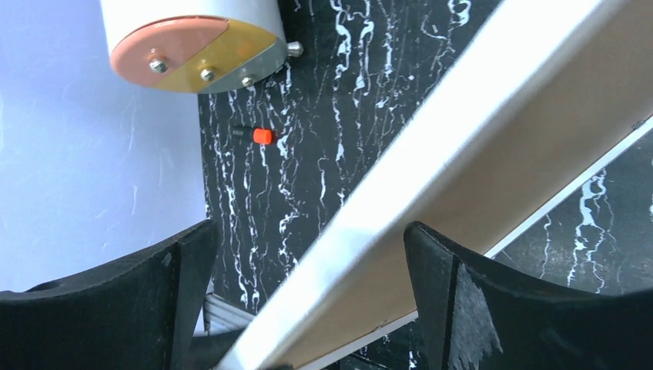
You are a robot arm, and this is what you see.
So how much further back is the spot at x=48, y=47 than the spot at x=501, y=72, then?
~17.4in
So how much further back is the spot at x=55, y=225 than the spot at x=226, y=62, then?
~3.5in
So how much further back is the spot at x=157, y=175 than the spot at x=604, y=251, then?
~14.2in
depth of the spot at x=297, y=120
~22.8in
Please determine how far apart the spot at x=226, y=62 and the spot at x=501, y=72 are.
~17.7in
